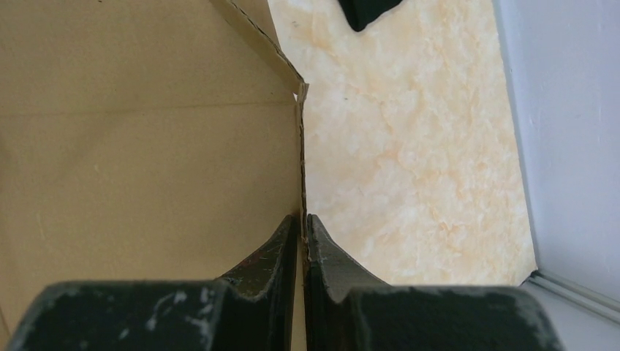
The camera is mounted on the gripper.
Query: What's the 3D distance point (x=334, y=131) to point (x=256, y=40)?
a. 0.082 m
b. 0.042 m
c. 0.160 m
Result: c
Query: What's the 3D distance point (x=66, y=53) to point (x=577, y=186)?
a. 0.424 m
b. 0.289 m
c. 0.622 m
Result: c
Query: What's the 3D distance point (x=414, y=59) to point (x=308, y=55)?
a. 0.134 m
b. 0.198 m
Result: a
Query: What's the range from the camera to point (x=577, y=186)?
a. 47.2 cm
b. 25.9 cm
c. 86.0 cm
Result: a
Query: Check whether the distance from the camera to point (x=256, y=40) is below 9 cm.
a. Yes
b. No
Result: b
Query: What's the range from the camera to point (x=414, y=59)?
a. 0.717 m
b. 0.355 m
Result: b
